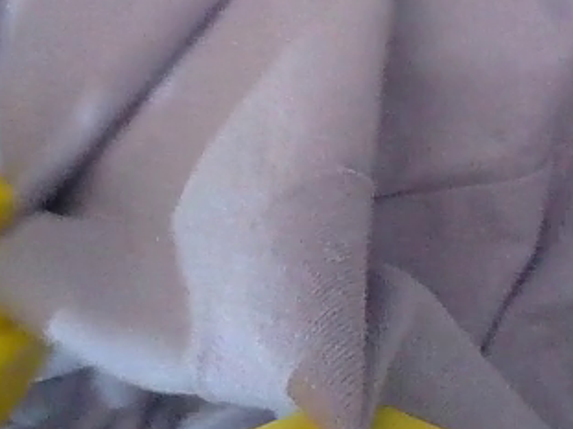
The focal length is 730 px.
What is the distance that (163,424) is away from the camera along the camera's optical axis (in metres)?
0.18

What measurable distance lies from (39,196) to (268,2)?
8.0 centimetres

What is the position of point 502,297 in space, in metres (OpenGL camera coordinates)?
(0.047, -0.018, -0.154)

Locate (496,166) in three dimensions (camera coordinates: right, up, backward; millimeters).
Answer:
(47, 11, -160)

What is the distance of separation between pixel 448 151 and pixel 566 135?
2.7 cm

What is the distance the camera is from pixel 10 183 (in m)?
0.20

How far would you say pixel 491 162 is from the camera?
161mm

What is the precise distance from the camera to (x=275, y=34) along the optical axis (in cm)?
18.0

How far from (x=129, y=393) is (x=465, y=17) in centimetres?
12.5

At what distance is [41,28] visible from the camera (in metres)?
0.22

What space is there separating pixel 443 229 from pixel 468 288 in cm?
1.5

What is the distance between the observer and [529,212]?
157mm

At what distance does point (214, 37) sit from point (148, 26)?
0.02 m

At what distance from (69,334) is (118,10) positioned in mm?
101

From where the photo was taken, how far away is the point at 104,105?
7.77 inches

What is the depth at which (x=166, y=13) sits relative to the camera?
0.645 ft

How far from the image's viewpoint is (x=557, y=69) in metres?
0.16

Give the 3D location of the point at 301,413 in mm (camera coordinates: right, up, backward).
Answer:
(2, -23, -86)
